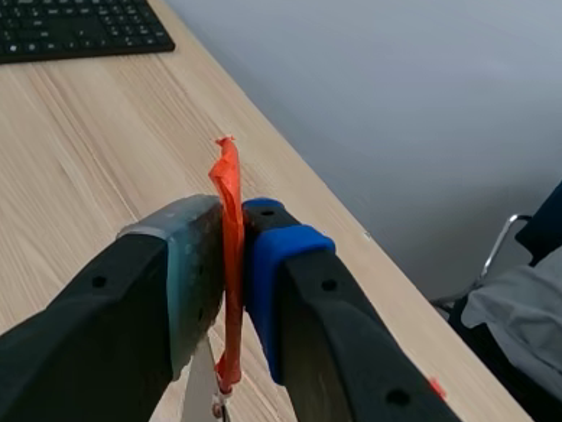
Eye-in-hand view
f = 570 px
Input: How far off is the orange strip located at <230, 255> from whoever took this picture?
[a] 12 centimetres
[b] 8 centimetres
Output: a
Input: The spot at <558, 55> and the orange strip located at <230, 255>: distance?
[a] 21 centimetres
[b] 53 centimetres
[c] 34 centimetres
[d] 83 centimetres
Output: d
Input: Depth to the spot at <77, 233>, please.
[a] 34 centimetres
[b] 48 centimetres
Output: b
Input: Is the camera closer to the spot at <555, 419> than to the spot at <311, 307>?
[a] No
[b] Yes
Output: a
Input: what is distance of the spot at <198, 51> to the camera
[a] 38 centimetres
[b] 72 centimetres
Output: b
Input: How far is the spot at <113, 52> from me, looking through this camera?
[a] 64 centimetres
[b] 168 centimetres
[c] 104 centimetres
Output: a
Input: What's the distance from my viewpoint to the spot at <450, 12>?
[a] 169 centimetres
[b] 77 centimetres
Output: b
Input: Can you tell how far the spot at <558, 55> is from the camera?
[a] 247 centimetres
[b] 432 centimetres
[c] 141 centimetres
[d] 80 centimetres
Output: d
